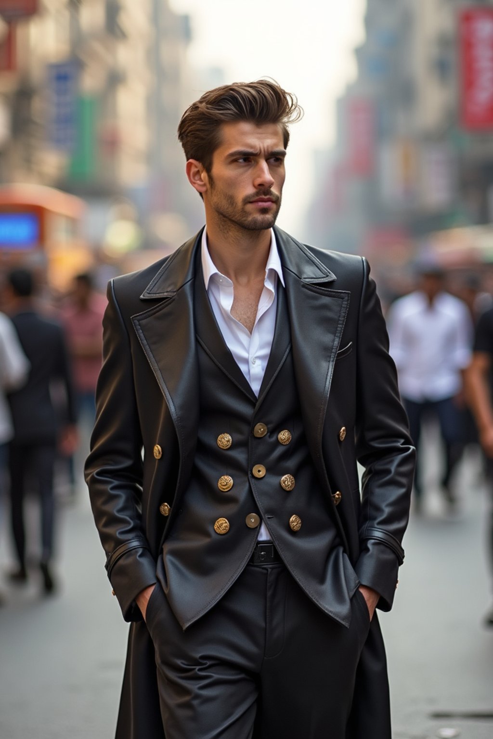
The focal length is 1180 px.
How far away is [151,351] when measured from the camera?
9.39 feet

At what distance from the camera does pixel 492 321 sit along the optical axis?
619 cm

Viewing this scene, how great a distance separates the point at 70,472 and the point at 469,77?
47.2ft

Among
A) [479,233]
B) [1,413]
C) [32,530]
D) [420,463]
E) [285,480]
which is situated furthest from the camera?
[479,233]

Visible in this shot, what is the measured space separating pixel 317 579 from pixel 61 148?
35.4m

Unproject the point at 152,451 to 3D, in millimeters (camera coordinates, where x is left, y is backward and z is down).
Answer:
(227, -2852, 198)

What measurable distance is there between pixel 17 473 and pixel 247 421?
17.3ft

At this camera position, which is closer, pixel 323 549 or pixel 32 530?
pixel 323 549

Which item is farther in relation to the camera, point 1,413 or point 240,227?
point 1,413

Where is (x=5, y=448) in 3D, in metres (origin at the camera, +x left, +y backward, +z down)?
(1.59, -7.79, 0.52)

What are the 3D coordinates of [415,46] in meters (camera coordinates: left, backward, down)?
(-9.59, -67.25, -18.38)

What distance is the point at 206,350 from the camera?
2805mm

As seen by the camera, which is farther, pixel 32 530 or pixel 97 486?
pixel 32 530

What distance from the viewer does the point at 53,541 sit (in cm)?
762

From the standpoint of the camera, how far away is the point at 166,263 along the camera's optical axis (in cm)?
303

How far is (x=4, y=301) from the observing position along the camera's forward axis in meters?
11.1

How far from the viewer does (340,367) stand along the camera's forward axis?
112 inches

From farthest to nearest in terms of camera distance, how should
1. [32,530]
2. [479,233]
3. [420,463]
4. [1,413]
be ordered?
1. [479,233]
2. [420,463]
3. [32,530]
4. [1,413]

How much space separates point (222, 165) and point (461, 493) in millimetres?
8484

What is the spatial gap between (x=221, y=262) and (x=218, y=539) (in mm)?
703

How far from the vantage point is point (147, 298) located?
2.91 m

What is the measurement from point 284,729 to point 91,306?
9233 mm

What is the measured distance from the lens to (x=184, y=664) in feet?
8.75
